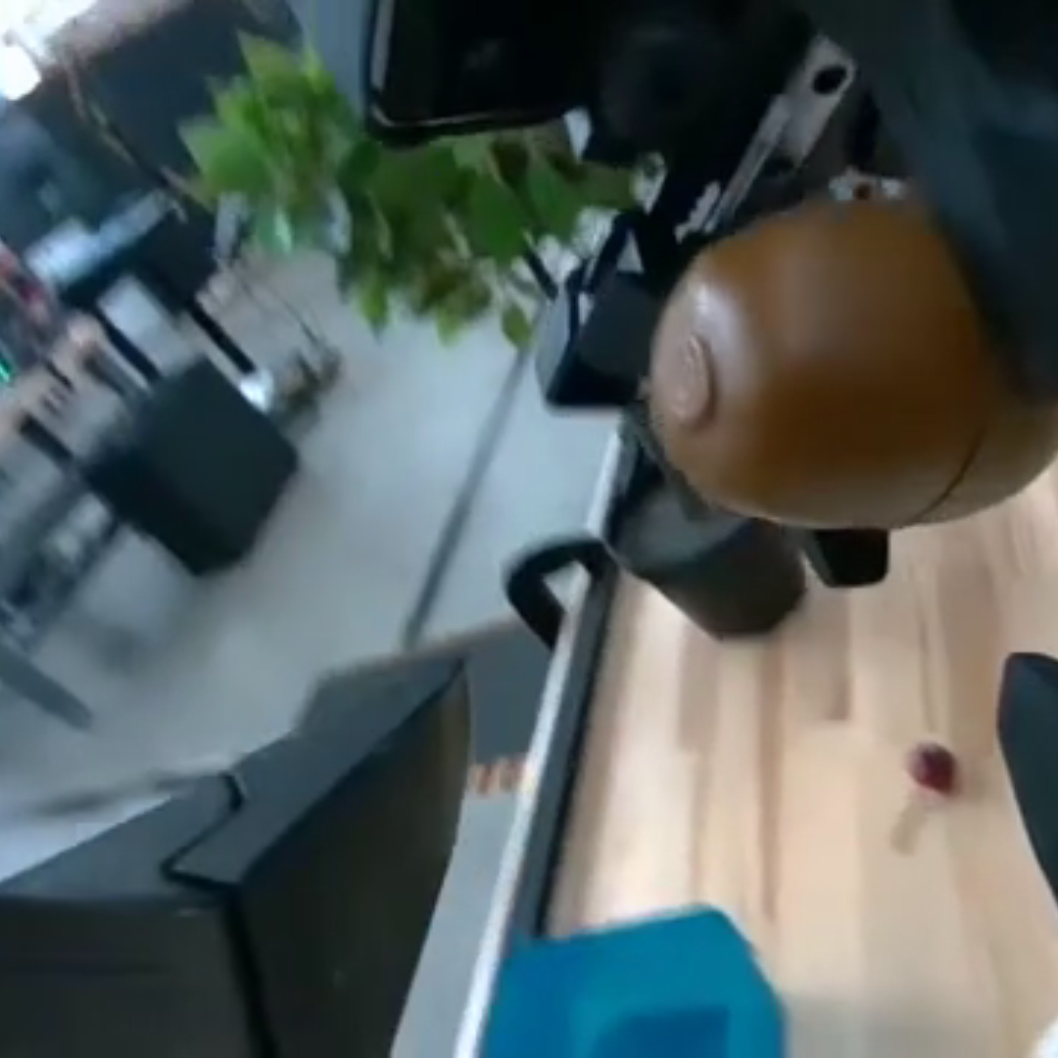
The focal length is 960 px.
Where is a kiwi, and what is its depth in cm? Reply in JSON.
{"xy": [856, 351], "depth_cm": 11.9}
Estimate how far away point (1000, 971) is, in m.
0.410
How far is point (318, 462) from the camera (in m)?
3.804
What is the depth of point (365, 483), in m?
3.434
